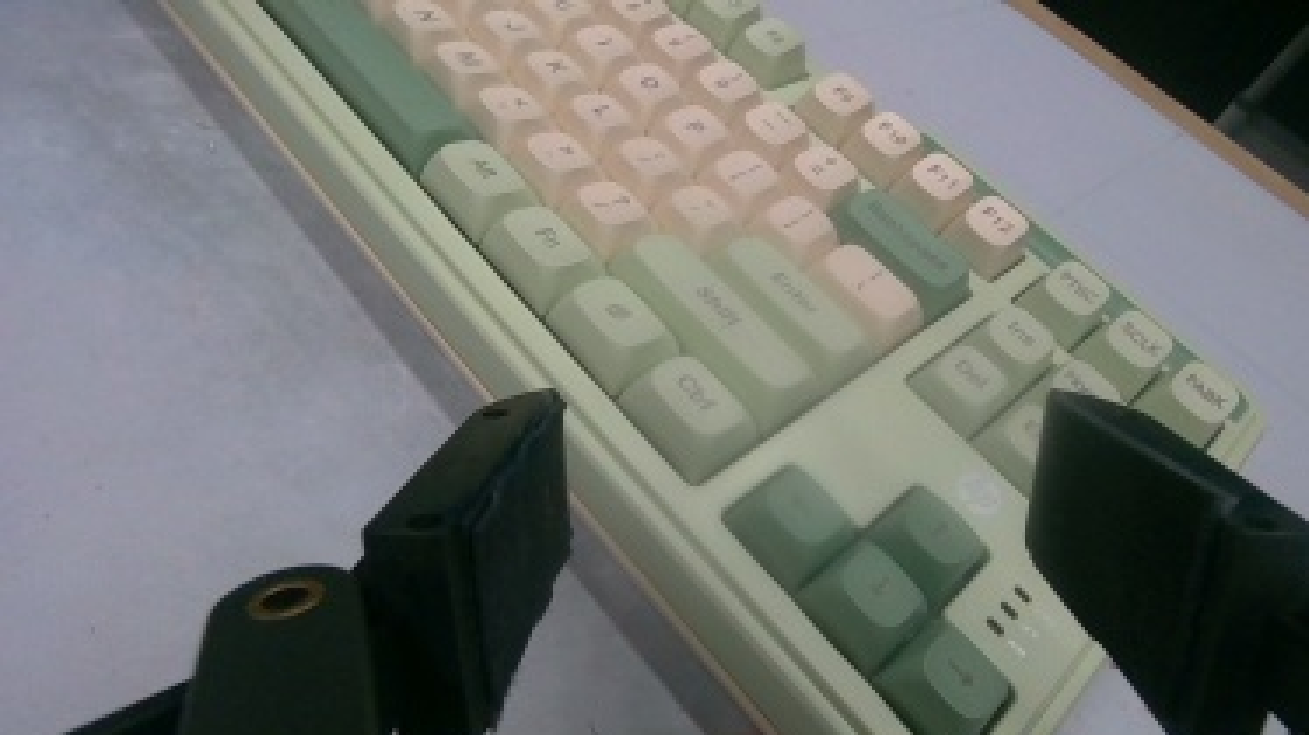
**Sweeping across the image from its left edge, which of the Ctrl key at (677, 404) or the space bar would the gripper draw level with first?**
the space bar

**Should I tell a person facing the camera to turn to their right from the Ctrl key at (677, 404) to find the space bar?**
yes

